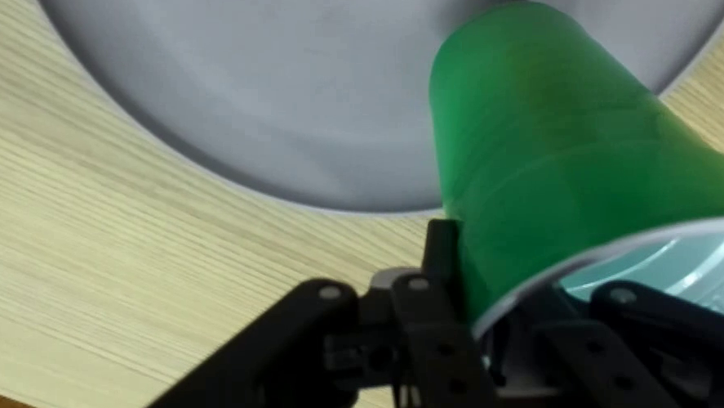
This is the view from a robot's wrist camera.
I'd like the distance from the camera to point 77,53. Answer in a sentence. Point 77,53 is at a depth of 236 millimetres.
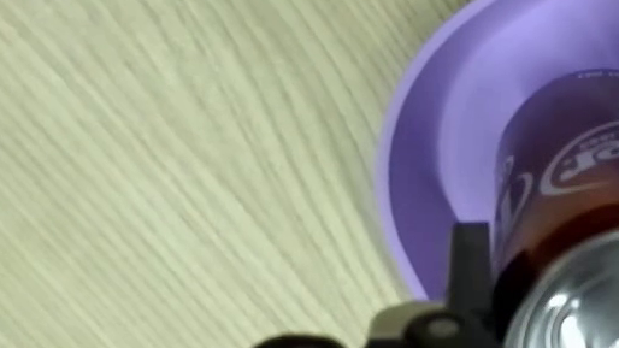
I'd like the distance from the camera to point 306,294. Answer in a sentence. Point 306,294 is at a depth of 302 millimetres.
